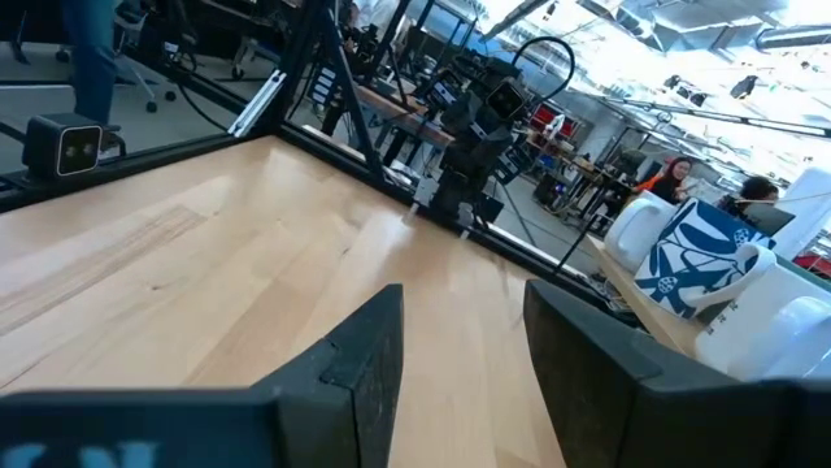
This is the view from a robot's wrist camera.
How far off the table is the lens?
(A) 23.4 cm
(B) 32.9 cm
A
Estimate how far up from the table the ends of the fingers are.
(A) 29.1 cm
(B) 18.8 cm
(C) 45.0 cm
B
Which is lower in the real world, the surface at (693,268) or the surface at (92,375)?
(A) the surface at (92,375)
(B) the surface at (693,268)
A
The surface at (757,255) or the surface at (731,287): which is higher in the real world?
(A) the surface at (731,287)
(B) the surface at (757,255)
B
